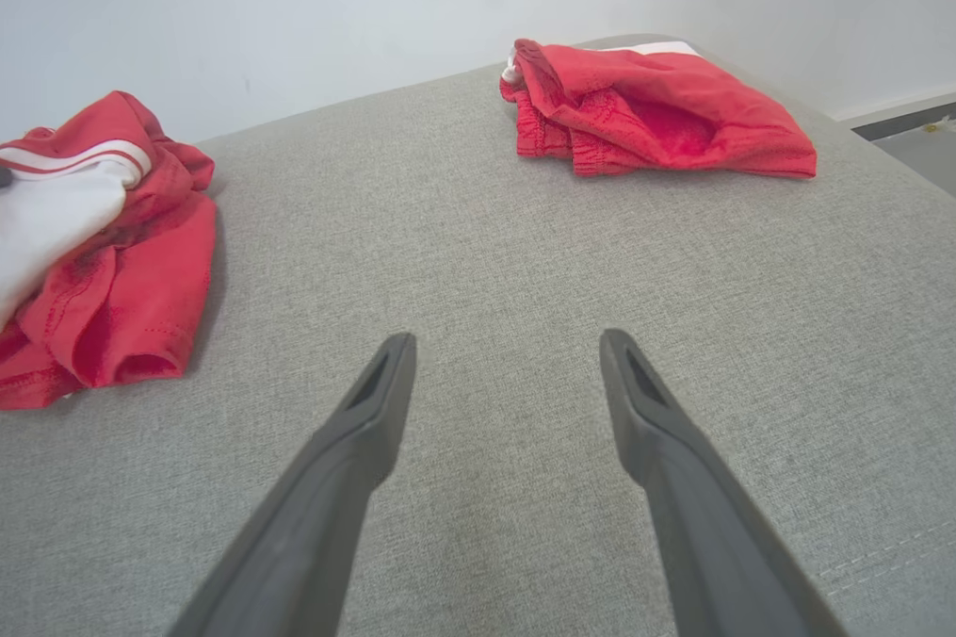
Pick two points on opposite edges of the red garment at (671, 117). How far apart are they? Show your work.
Real size ≈ 16.3 cm
Edge pixels: (518, 104), (799, 128)
Apparent size = sqrt((799 - 518)^2 + (128 - 104)^2) = 282 px
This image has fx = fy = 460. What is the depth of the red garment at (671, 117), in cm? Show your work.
Depth = focal length * real size / apparent size = 460 * 16.3 / 282 = 26.6 cm
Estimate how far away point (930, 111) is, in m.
0.80
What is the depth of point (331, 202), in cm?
28.5
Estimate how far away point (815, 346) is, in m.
0.20
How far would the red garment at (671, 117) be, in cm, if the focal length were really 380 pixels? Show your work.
Depth = focal length * real size / apparent size = 380 * 16.3 / 282 = 22.0 cm
